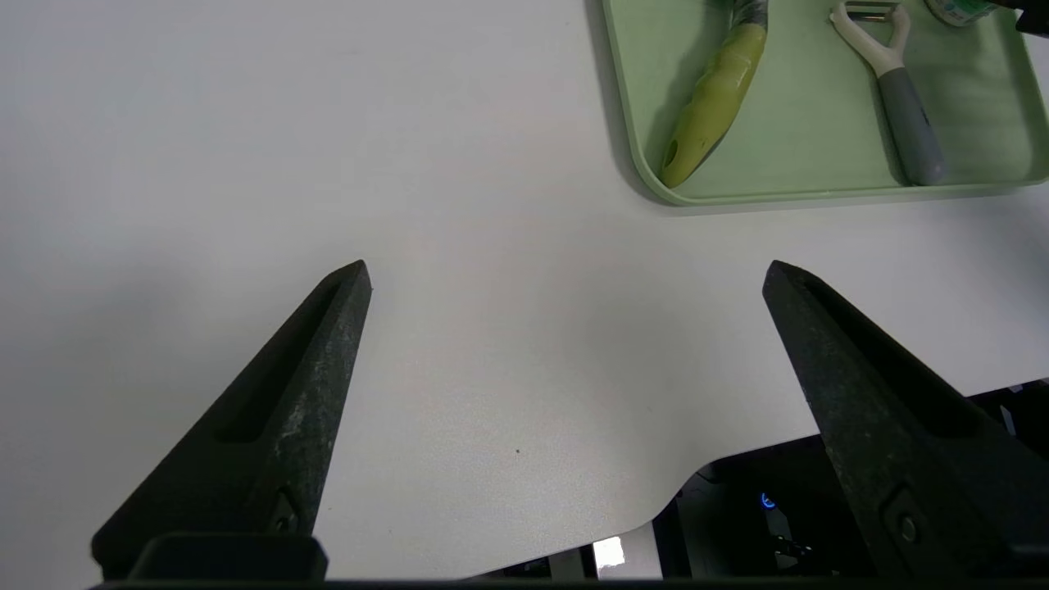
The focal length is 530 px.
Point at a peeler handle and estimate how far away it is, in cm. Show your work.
Pixel: (919, 150)
Opposite edges: (893, 70), (930, 184)
Apparent size = sqrt((930 - 893)**2 + (184 - 70)**2) = 120 px
Physical size ~ 8.6 cm
Distance from the camera = focal length * physical size / apparent size = 530 * 8.6 / 120 = 38.0 cm
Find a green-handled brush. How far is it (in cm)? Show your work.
Pixel: (708, 115)
Opposite edges: (696, 83), (740, 104)
Apparent size = sqrt((740 - 696)**2 + (104 - 83)**2) = 49 px
Physical size ~ 2.7 cm
Distance from the camera = focal length * physical size / apparent size = 530 * 2.7 / 49 = 29.2 cm
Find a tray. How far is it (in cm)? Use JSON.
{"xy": [806, 144], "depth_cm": 34.9}
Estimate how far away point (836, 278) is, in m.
0.34
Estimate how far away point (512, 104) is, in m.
0.29
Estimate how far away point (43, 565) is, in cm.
20.0
